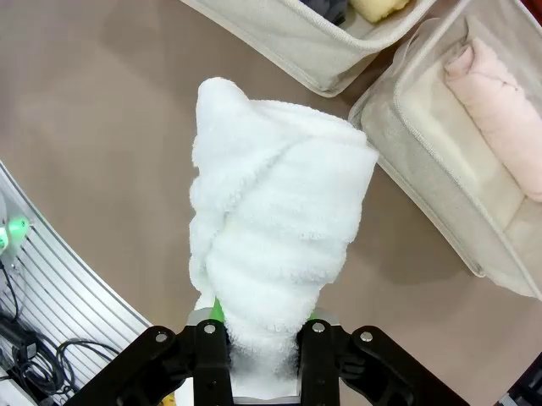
Prompt: Depth of the point at (x=301, y=182) from the viewer? Use a full sentence.
Response: The picture puts the point at (x=301, y=182) at a depth of 9.1 centimetres.

Prompt: From the viewpoint of this shot, is the point at (x=495, y=249) under 10 centimetres away? Answer yes or no.
Response: no

Prompt: How far is the point at (x=185, y=29) from me, looking through this camera? Use a full sentence.
Response: In camera coordinates, the point at (x=185, y=29) has a depth of 28.8 centimetres.

Prompt: how much further is the point at (x=97, y=302) than the point at (x=395, y=203) from the cam
Use a full sentence.
Response: The depth gap between the point at (x=395, y=203) and the farther point at (x=97, y=302) is 16.0 centimetres.

Prompt: How far off is the point at (x=97, y=302) from the point at (x=185, y=29)? Use a full sentence.
Response: The actual distance between the point at (x=185, y=29) and the point at (x=97, y=302) is close to 47.1 centimetres.

